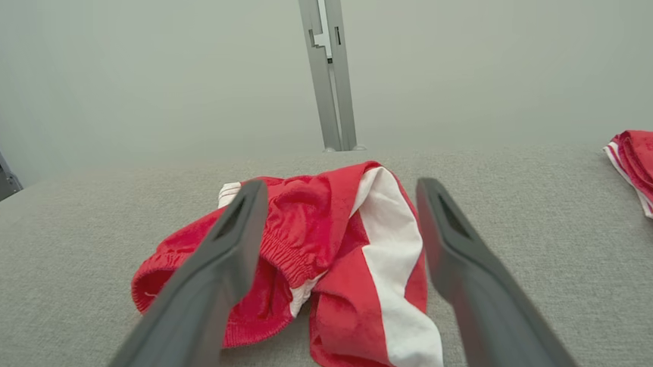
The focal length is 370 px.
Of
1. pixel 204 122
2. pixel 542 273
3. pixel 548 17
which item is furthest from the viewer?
pixel 204 122

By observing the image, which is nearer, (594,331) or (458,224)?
(458,224)

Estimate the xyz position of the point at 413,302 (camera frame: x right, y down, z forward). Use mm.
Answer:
(59, 80, 259)

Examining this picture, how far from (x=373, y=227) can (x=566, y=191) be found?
0.218 metres

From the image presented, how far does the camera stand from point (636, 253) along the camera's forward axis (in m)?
0.278

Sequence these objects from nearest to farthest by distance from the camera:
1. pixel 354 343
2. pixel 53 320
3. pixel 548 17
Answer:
pixel 354 343
pixel 53 320
pixel 548 17

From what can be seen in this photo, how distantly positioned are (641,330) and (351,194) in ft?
0.644

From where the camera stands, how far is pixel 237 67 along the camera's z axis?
822mm

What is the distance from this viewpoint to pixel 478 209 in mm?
350

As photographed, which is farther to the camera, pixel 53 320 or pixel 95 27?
pixel 95 27

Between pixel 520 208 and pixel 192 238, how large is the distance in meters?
0.284

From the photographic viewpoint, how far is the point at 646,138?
0.346m

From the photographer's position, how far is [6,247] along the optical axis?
0.431 meters

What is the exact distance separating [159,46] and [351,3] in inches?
17.71

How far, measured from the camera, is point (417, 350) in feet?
0.697

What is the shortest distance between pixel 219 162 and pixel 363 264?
0.368m

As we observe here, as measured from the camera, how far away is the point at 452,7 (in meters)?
0.673

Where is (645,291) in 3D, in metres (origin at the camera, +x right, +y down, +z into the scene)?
(0.214, 0.073, 0.249)

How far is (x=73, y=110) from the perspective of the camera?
979mm

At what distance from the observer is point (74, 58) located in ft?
2.945

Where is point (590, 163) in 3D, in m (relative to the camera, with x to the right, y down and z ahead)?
(0.286, -0.022, 0.401)

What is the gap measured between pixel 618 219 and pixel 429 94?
50.1 cm

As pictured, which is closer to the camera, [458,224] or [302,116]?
[458,224]
